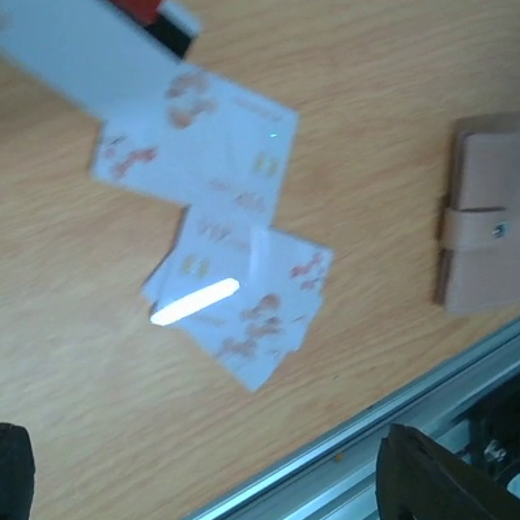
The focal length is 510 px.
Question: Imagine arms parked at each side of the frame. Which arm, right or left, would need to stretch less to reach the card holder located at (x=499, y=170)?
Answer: right

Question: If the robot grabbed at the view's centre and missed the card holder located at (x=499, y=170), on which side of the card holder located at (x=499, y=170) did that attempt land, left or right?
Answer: left

